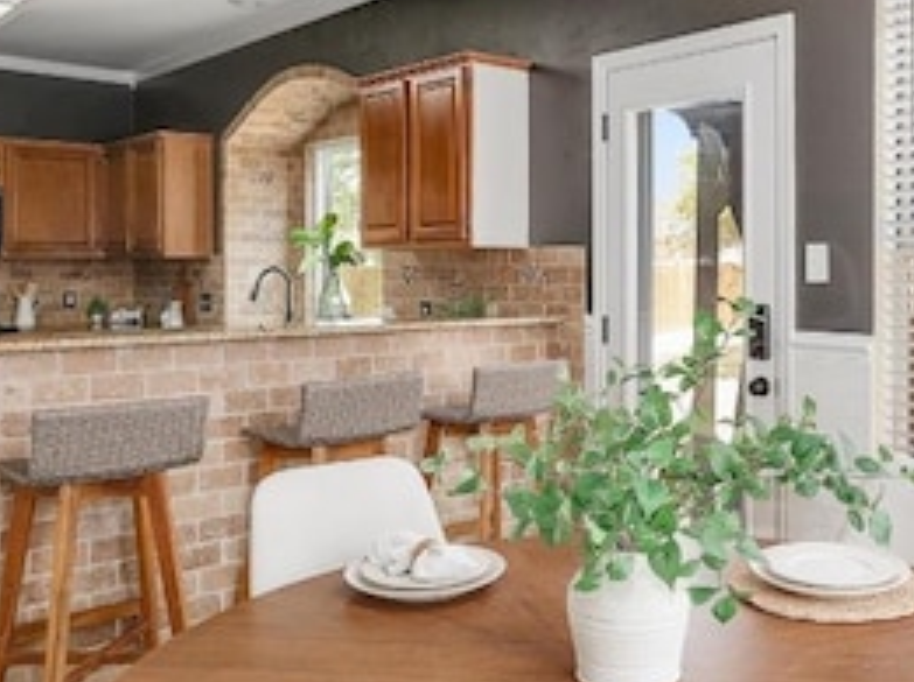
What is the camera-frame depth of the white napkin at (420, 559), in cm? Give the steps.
Edge pixels: (358, 564), (484, 564)
Actual span parallel to the image plane ≈ 19.6 cm
Span in the image = 484 − 358 = 126 px
Focal length ≈ 1070 px
Distance from the camera = focal length × actual span ÷ span in the image = 1070 × 19.6 ÷ 126 = 166.4 cm
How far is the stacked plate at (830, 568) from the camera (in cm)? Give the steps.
Edge pixels: (751, 568), (910, 569)
Actual span parallel to the image plane ≈ 24.6 cm
Span in the image = √((910 − 751)² + (569 − 568)²) = 159 px
Distance from the camera = focal length × actual span ÷ span in the image = 1070 × 24.6 ÷ 159 = 165.5 cm
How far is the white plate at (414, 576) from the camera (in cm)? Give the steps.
Edge pixels: (341, 571), (505, 571)
Actual span parallel to the image plane ≈ 24.7 cm
Span in the image = 505 − 341 = 164 px
Distance from the camera = focal length × actual span ÷ span in the image = 1070 × 24.7 ÷ 164 = 161.2 cm
